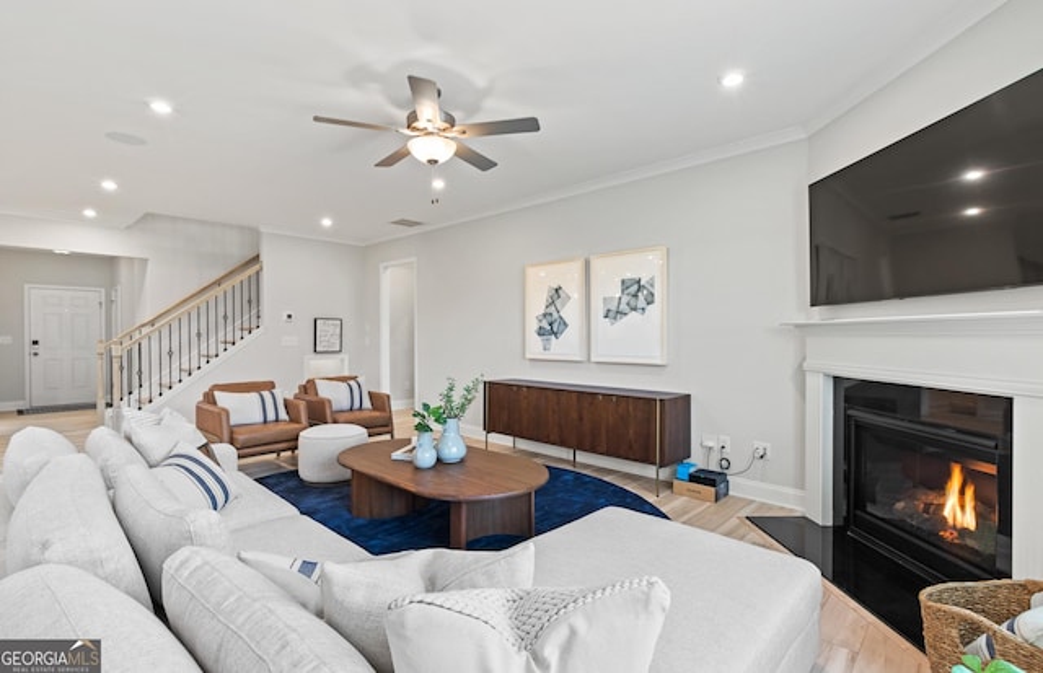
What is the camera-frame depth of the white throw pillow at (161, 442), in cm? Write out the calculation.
Edge pixels: (135, 447), (193, 426)
Real size across the view ≈ 31.2 cm
Size in the image = √((193 - 135)² + (447 - 426)²) = 62 px
Focal length ≈ 510 px
Depth = focal length · real size / size in the image = 510 · 31.2 / 62 = 256.6 cm
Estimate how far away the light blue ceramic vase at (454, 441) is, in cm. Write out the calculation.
Edge pixels: (450, 418), (452, 464)
Real size across the view ≈ 30.3 cm
Size in the image = √((452 - 450)² + (464 - 418)²) = 46 px
Depth = focal length · real size / size in the image = 510 · 30.3 / 46 = 335.9 cm
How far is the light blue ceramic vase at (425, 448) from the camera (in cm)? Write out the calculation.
Edge pixels: (425, 431), (425, 469)
Real size across the view ≈ 24.3 cm
Size in the image = 469 - 431 = 38 px
Depth = focal length · real size / size in the image = 510 · 24.3 / 38 = 326.1 cm
